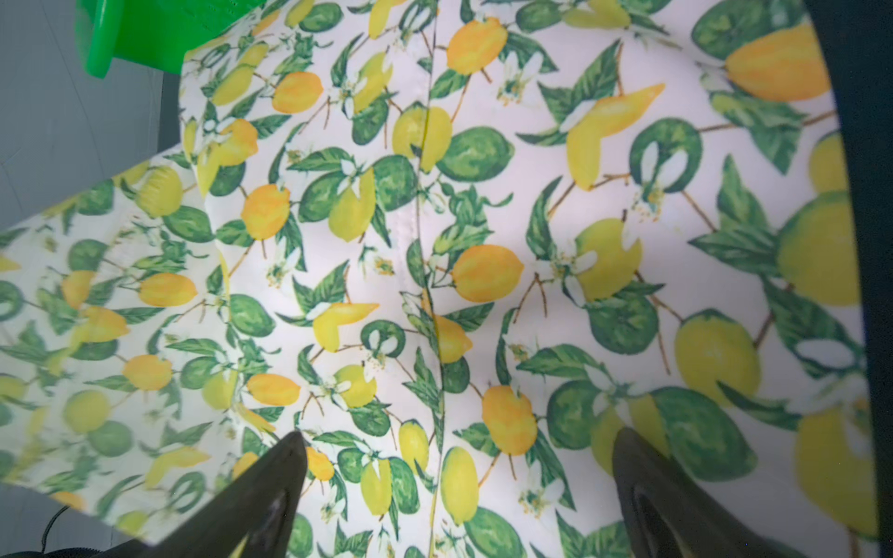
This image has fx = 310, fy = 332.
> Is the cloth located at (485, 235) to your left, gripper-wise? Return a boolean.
false
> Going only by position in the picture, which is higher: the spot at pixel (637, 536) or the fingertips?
the fingertips
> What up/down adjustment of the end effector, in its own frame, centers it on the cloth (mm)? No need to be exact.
47 millimetres up
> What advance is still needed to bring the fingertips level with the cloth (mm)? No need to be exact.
approx. 45 millimetres
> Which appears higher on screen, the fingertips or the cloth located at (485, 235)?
the cloth located at (485, 235)
